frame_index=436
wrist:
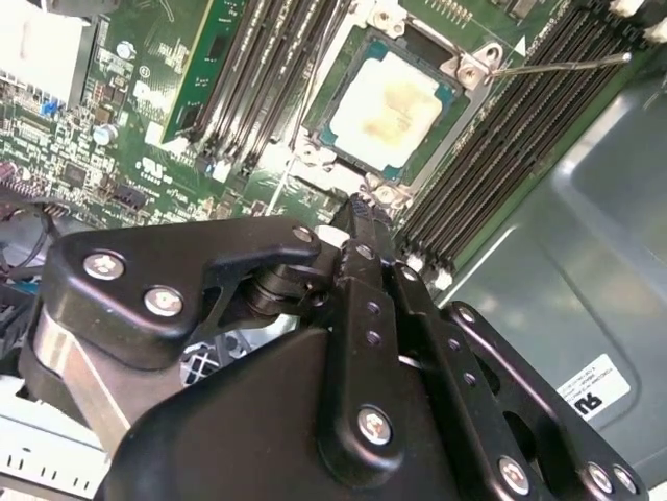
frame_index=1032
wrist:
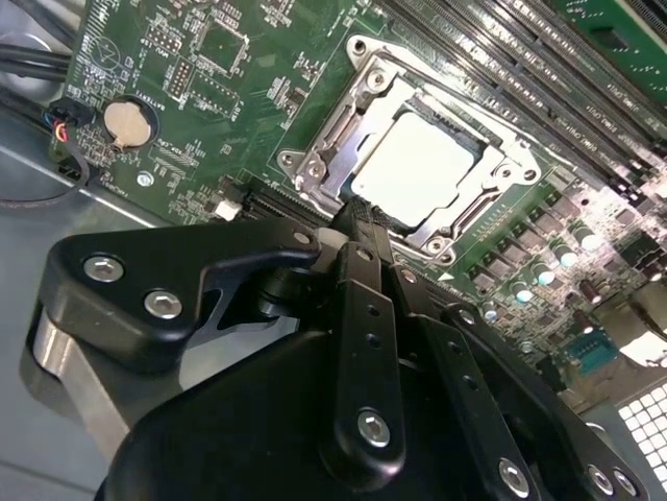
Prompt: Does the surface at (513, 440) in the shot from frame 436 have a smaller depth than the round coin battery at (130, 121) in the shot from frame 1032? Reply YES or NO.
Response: YES

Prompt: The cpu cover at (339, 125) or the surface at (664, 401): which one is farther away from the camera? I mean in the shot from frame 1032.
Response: The surface at (664, 401)

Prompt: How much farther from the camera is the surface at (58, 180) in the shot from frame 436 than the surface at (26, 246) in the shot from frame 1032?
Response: 2.8 in

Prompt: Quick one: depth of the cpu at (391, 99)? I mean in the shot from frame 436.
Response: 7.5 in

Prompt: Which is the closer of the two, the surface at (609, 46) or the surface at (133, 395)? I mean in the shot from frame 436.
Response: The surface at (133, 395)

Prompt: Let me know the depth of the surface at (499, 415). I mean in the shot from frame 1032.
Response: 3.1 in

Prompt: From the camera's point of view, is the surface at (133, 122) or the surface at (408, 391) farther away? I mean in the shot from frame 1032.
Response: The surface at (133, 122)

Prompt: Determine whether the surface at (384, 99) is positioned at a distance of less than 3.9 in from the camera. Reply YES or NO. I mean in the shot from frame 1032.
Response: NO

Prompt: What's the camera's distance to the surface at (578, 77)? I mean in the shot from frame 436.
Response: 7.4 in

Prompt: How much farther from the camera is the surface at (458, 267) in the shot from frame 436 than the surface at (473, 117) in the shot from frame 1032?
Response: 3.0 in

